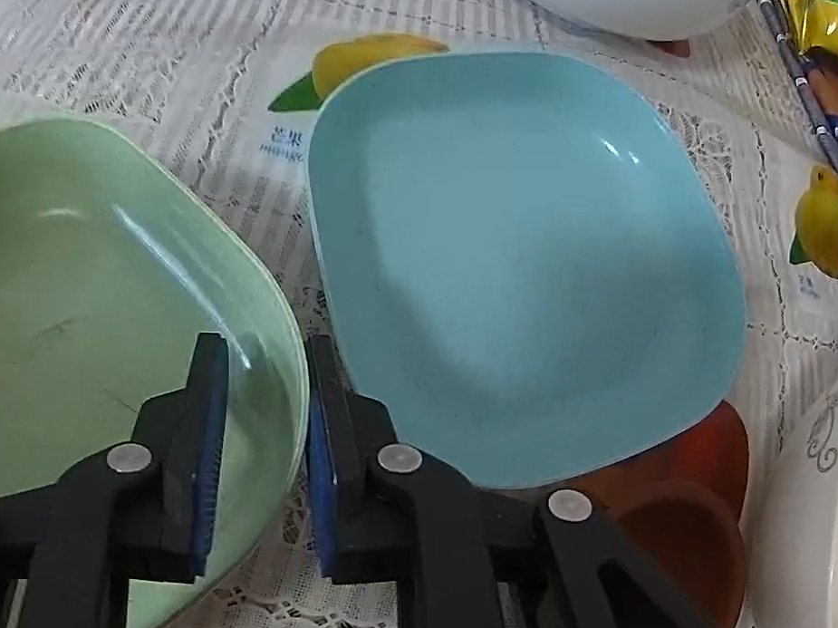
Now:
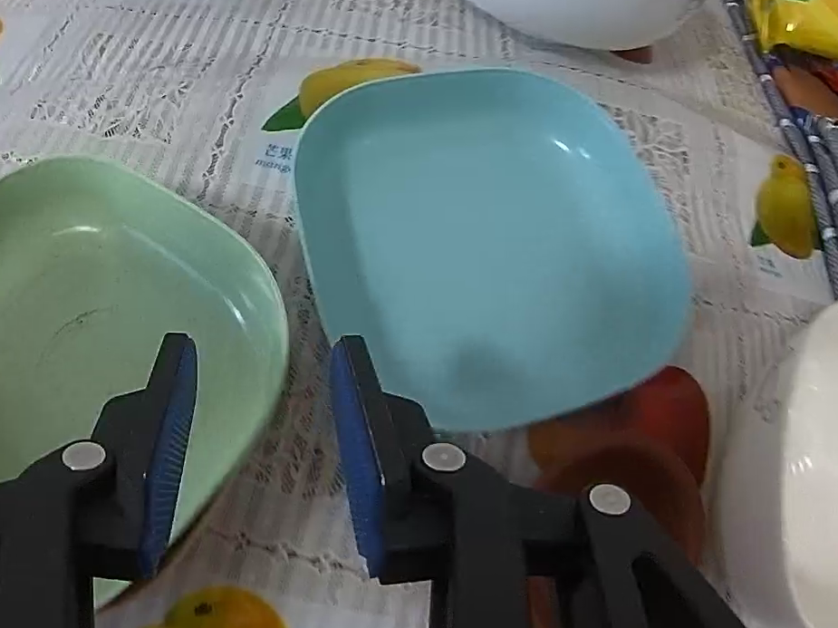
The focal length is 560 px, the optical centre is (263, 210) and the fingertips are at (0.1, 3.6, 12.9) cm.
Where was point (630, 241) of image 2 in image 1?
[681, 256]
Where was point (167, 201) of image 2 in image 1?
[161, 183]
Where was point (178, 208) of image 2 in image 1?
[172, 193]
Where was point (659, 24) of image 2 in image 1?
[706, 15]
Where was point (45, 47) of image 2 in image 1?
[25, 11]
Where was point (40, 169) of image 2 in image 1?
[16, 135]
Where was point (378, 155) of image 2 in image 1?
[404, 143]
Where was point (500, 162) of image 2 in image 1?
[538, 158]
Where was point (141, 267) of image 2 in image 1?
[129, 265]
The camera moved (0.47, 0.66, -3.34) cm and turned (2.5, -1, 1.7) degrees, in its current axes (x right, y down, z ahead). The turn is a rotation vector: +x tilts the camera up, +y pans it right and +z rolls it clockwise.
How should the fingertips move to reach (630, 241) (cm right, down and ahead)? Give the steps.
In image 1: (681, 256)
Lens distortion: too large to triangulate
Depth by eye ≈ 18.6 cm
Right of the camera ≈ 14.5 cm
Down from the camera ≈ 1.2 cm
Offset = (right, down, depth) − fingertips = (14.5, 1.2, 18.6) − (0.1, 3.6, 12.9) = (14.4, -2.4, 5.7) cm
Between the fingers? no
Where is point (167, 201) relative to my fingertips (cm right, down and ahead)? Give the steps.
In image 1: (161, 183)
Lens distortion: small
Without the rotation = (161, 183) rotated by (-2.5, 1, -1.7) degrees = (171, 210)
Parallax in y = 210 − 201 = 9 px, too small to triangulate
Depth by eye ≈ 19.2 cm
Right of the camera = (x − centre x) × depth / focal length = (167 − 263) × 19.2 / 560 = -3.3 cm
Down from the camera = (y − centre y) × depth / focal length = (201 − 210) × 19.2 / 560 = -0.3 cm
Offset = (right, down, depth) − fingertips = (-3.3, -0.3, 19.2) − (0.1, 3.6, 12.9) = (-3.4, -3.9, 6.3) cm
Between the fingers? no
